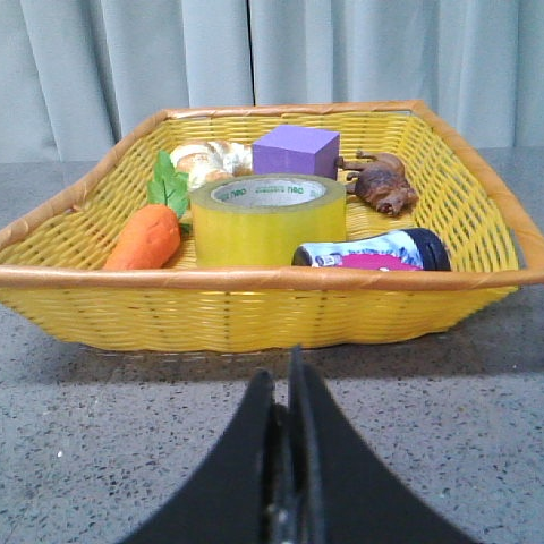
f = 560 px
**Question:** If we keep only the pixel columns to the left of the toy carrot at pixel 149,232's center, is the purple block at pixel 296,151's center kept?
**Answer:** No

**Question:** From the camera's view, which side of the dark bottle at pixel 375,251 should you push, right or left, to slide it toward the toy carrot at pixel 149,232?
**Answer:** Right

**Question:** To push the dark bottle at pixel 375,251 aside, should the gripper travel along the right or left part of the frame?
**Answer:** Right

